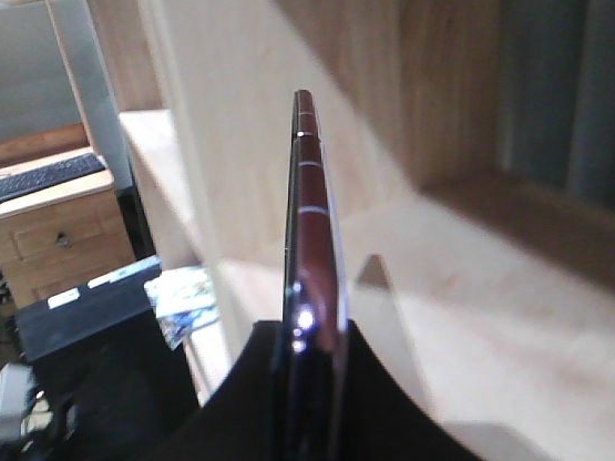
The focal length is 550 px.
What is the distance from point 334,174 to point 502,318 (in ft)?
0.624

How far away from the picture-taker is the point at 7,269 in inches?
68.20

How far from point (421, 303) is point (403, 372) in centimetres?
6.9

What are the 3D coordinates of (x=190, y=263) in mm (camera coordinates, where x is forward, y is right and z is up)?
(1111, -238, -66)

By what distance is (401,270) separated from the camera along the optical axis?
41.5 cm

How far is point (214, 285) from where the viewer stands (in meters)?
0.476

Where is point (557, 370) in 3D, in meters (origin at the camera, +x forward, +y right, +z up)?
(0.309, 0.139, -0.078)

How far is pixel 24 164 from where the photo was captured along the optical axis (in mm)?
2029

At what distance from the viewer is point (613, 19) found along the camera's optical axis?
1.516 ft

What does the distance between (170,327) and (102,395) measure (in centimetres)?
54.2

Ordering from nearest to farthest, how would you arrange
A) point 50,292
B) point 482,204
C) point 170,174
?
point 482,204 < point 170,174 < point 50,292

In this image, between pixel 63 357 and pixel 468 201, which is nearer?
pixel 468 201

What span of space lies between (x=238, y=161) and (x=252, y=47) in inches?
3.38

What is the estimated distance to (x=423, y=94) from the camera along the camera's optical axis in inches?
19.17

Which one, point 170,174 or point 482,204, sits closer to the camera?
point 482,204

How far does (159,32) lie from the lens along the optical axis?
1.217ft

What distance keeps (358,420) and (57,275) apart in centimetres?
193.1

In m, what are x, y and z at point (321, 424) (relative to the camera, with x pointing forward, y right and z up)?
(0.088, 0.002, -0.031)

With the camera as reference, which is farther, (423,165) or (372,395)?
(423,165)

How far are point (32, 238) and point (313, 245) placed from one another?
186.4 centimetres

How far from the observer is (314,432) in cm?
8.1

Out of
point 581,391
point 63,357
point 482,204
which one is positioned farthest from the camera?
point 63,357

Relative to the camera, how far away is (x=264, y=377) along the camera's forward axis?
91mm
